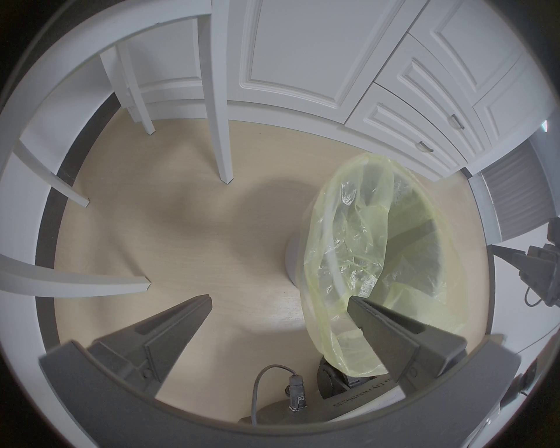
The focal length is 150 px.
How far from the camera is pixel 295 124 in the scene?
476 millimetres

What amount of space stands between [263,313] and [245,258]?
0.434 feet

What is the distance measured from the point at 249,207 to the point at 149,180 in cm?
30.4

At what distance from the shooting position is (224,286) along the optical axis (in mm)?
310

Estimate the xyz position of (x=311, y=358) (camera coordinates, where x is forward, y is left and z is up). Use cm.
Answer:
(29.1, -7.7, -33.1)

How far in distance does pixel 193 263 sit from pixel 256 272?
144 mm

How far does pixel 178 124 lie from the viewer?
0.407 m

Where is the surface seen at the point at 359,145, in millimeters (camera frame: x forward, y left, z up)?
(534, -328, 327)

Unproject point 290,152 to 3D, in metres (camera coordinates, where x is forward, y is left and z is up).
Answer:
(0.461, -0.035, 0.233)

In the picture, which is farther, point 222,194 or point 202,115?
point 202,115

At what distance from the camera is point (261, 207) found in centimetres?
38.3

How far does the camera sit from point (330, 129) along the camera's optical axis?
48.0 centimetres

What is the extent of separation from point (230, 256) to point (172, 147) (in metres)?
0.387

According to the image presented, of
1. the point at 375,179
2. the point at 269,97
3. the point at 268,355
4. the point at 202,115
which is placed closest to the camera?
the point at 375,179

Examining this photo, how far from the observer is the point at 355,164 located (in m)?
0.166

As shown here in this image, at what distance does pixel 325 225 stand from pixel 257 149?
401mm

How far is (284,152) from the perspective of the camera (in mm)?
455

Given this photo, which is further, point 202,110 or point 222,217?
point 202,110

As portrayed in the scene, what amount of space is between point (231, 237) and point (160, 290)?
0.696 ft

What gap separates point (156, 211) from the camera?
319mm

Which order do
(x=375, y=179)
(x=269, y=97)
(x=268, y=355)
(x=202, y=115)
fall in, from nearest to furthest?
(x=375, y=179) < (x=268, y=355) < (x=269, y=97) < (x=202, y=115)

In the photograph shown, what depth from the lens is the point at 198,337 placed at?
0.261 meters

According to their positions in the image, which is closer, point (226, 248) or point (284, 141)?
point (226, 248)
